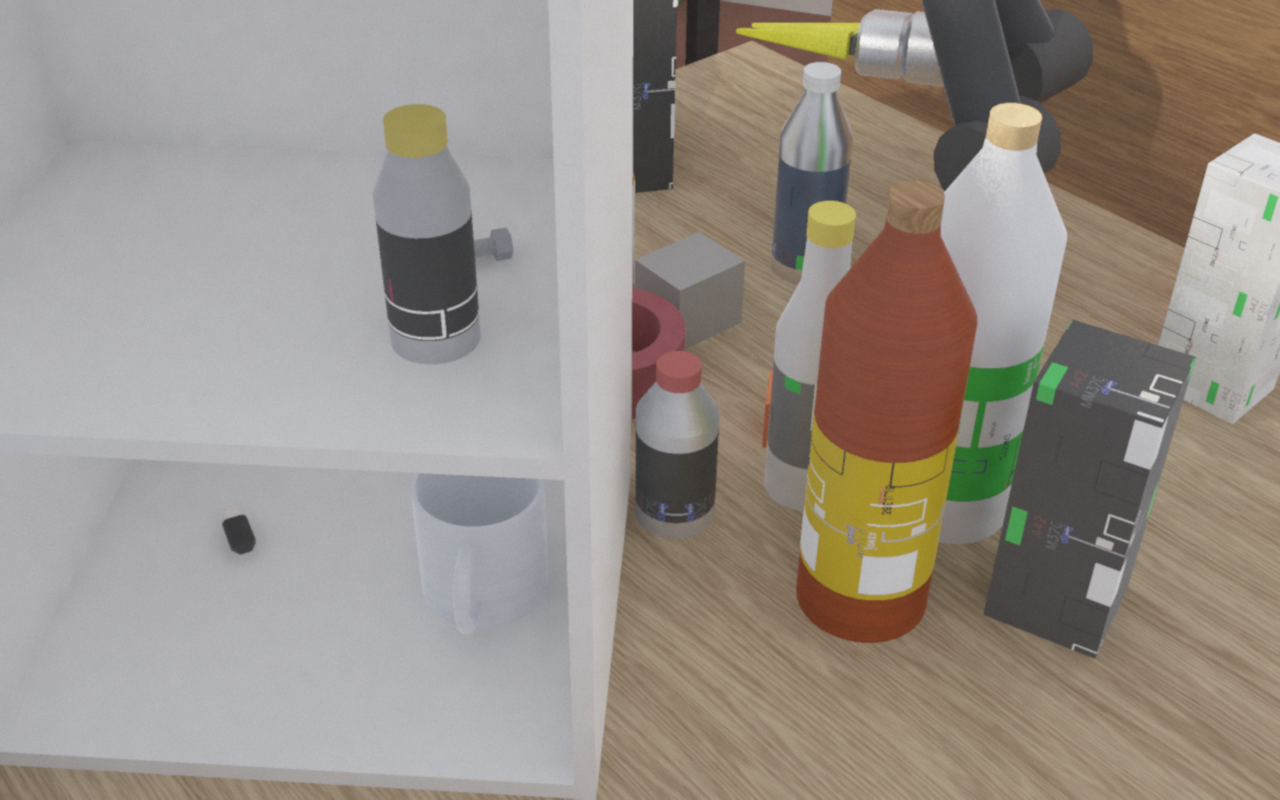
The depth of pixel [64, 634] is 95.4 cm.
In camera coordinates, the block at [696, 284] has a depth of 119.0 cm.
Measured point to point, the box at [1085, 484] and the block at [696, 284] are 40.1 cm apart.
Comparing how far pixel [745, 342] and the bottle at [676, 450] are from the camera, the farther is pixel [745, 342].
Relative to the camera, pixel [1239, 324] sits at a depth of 110.6 cm.
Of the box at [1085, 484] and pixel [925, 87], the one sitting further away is pixel [925, 87].
